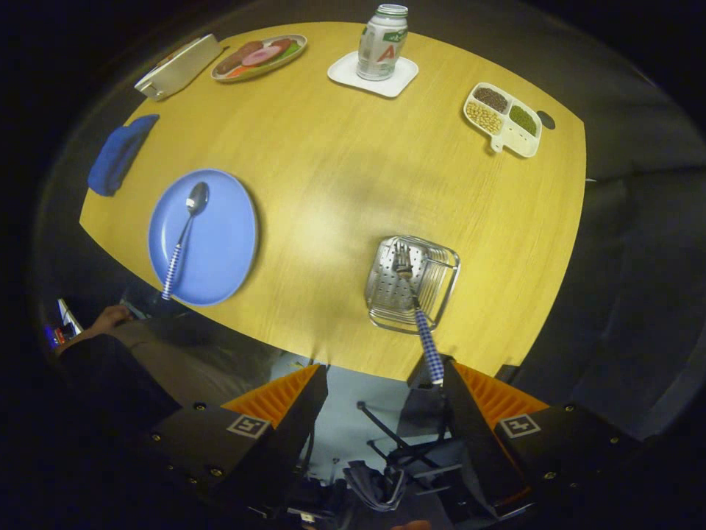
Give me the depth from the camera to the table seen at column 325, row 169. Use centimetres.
approx. 30.6 centimetres
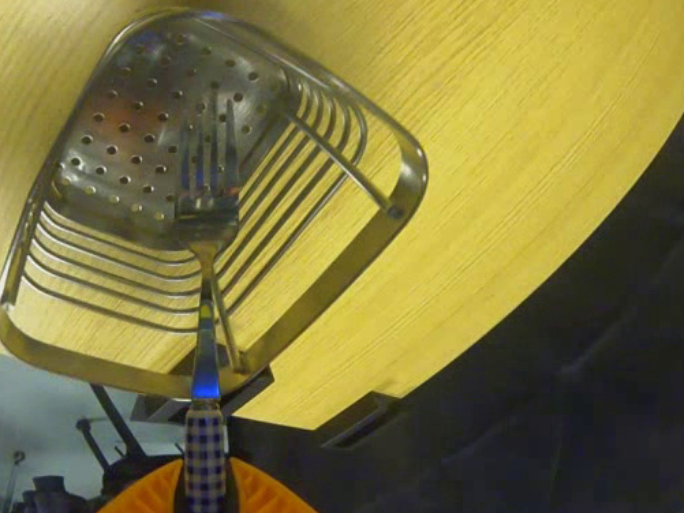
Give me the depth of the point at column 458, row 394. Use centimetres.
approx. 76.3 centimetres
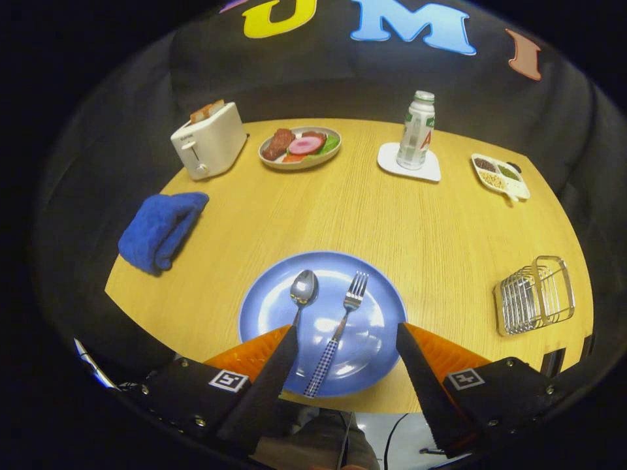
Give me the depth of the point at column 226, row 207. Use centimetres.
approx. 42.6 centimetres
